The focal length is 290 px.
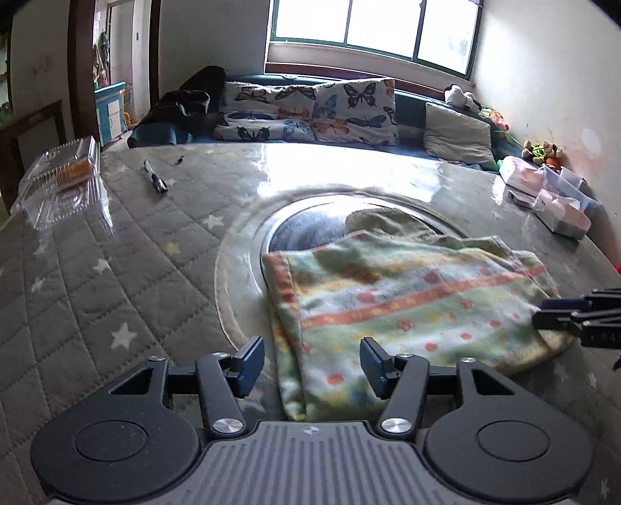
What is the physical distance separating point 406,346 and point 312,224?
18.0cm

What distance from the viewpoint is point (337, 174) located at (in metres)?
0.43

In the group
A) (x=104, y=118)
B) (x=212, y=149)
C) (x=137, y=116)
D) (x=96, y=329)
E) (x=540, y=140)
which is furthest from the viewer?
(x=137, y=116)

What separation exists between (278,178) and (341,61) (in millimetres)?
2412

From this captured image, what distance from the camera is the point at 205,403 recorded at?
0.07m

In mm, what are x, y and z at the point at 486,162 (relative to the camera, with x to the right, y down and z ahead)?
(1250, -802, 1704)

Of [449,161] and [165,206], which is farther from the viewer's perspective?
[449,161]

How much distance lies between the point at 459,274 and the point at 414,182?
0.26m

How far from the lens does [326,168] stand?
444mm

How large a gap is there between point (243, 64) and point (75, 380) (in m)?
2.10

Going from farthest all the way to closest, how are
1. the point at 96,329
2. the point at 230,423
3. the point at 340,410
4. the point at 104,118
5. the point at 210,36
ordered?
the point at 104,118 > the point at 210,36 > the point at 96,329 > the point at 340,410 > the point at 230,423

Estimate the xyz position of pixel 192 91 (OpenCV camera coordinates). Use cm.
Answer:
(-62.4, -94.1, 119.0)

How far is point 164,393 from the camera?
0.07 metres

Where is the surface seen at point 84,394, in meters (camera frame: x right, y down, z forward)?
(-0.160, 0.084, 0.142)

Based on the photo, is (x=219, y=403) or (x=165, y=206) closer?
(x=219, y=403)

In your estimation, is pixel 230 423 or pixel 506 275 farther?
pixel 506 275

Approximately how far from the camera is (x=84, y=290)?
0.681 feet

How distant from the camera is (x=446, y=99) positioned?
184.6cm

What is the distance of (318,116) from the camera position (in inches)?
64.86

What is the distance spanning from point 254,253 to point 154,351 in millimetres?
132

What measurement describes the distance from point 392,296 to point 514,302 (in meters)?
0.13

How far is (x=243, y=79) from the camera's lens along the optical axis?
156.6cm

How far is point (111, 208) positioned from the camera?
31.1cm
